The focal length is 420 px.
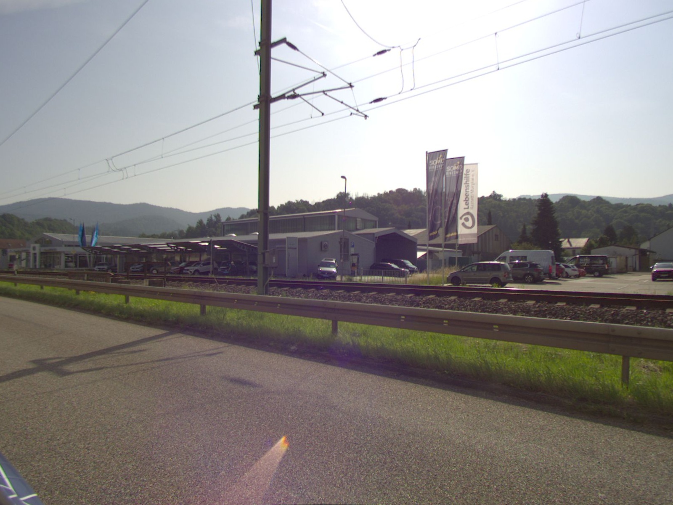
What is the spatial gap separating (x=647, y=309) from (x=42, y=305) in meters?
16.8

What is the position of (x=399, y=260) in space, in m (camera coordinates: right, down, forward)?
(9.42, 1.07, 62.37)

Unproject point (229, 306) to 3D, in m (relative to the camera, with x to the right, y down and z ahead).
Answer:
(-2.19, 1.07, 8.59)

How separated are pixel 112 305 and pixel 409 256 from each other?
173 feet

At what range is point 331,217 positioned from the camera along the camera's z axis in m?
56.0

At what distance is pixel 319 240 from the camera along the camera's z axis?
1707 inches

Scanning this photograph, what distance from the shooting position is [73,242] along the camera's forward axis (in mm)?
76830

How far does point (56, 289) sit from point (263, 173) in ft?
38.4

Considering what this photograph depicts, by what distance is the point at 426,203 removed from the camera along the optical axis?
2917 centimetres

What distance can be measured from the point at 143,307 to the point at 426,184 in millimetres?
22346

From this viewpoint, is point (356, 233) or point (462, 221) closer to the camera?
point (462, 221)

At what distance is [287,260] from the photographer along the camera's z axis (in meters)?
39.7

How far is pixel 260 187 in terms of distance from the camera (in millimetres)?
12382

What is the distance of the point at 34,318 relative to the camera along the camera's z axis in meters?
10.8

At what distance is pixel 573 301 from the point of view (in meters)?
9.28

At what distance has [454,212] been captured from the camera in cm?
2982

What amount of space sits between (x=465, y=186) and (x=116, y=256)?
155 feet

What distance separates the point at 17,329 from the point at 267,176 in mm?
7121

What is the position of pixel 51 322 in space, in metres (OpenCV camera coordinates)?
(-6.84, 1.64, 9.92)

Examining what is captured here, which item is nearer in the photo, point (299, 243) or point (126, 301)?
point (126, 301)

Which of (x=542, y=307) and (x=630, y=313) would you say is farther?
(x=542, y=307)

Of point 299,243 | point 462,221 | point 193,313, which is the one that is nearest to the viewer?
point 193,313

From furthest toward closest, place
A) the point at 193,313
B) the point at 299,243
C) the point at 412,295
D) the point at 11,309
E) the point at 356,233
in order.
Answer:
1. the point at 356,233
2. the point at 299,243
3. the point at 11,309
4. the point at 412,295
5. the point at 193,313
